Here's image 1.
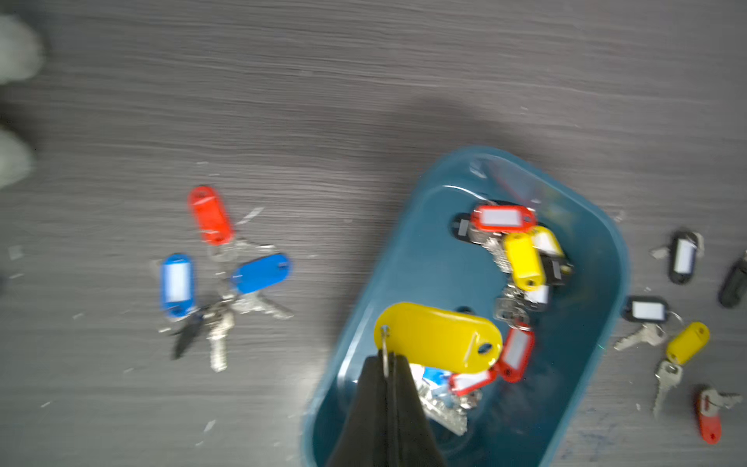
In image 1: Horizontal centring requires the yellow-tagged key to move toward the left.
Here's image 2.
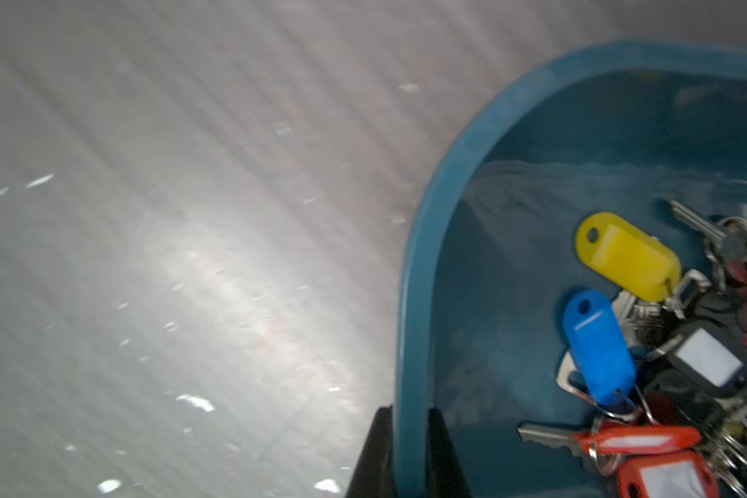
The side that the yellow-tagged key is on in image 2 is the right.
